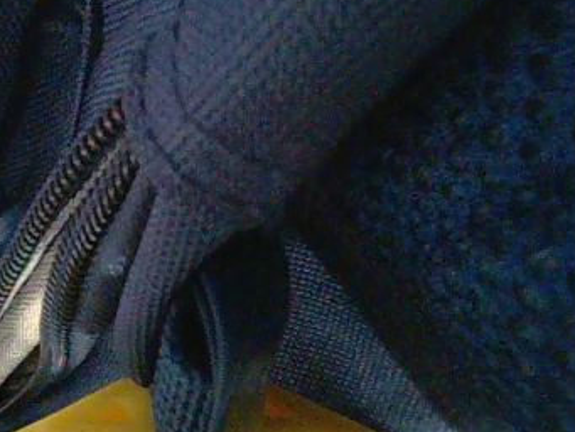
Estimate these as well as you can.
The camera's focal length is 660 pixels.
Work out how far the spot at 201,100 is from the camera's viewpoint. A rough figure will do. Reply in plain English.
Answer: 67 millimetres from the camera.
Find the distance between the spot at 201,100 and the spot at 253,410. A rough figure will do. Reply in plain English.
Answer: 35 millimetres or so.
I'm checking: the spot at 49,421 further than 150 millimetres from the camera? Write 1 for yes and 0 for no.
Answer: 0
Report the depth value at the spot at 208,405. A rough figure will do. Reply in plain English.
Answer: Its depth is about 74 millimetres.
